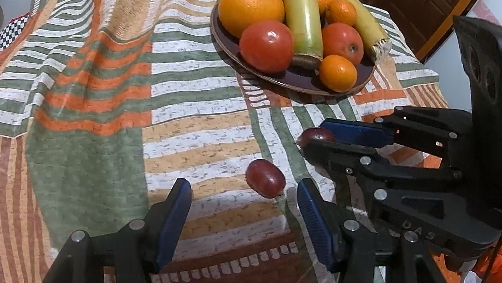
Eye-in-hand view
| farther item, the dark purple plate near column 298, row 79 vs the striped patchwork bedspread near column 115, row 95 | the dark purple plate |
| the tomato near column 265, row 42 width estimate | 0.043 m |
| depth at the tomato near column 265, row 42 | 0.153 m |
